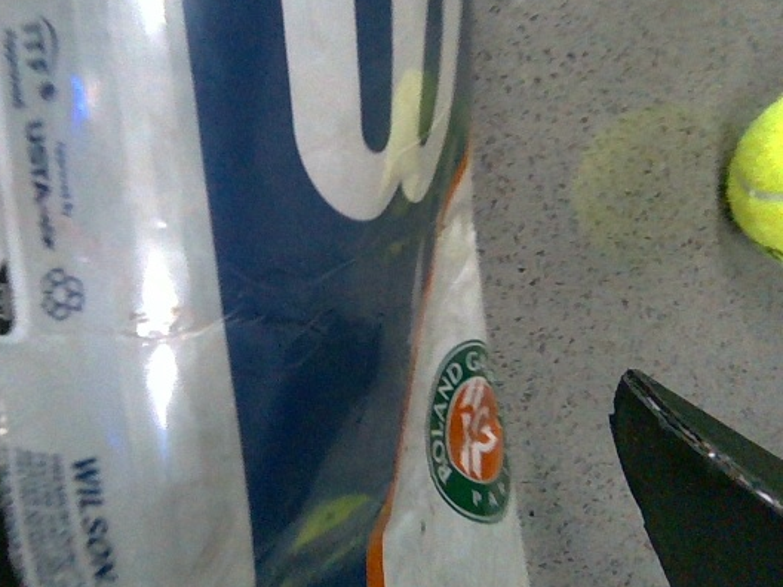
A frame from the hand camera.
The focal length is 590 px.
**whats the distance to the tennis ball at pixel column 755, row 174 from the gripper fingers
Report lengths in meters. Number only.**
0.173

